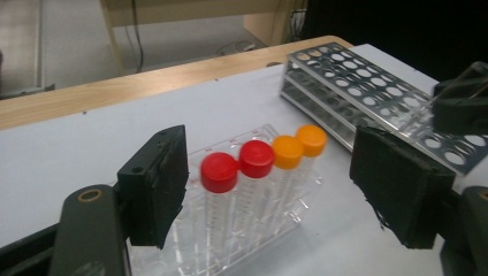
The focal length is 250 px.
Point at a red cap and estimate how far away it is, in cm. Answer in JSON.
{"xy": [257, 154], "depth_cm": 14.1}
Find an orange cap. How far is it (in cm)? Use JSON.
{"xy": [311, 135], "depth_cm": 16.4}
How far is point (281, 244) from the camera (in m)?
0.235
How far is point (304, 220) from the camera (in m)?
0.255
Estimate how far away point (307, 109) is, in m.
0.357
